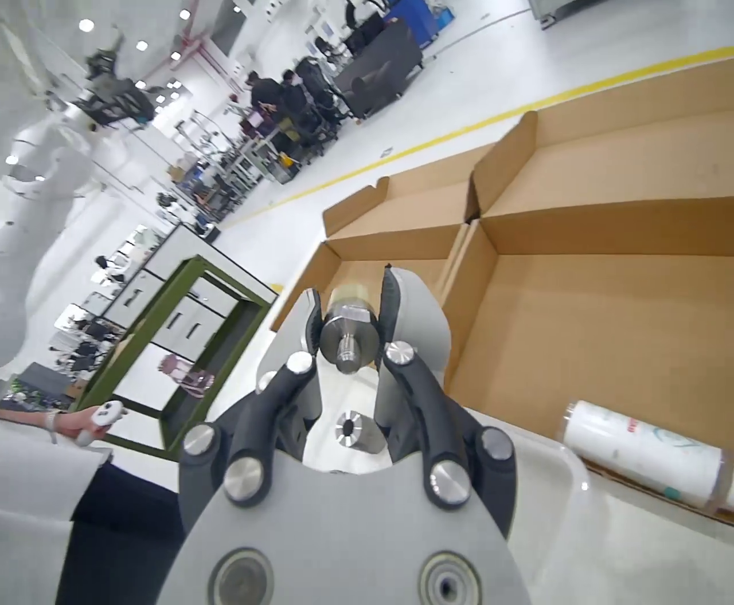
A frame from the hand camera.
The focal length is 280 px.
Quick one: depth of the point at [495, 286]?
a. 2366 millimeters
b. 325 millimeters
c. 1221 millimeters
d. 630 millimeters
b
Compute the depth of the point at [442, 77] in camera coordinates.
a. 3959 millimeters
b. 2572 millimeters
b
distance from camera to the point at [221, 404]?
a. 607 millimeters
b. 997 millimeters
a
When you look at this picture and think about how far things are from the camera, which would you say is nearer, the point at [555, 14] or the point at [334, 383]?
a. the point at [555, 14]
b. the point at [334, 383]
b
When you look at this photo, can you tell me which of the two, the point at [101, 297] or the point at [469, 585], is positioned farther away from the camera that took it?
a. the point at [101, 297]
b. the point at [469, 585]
a
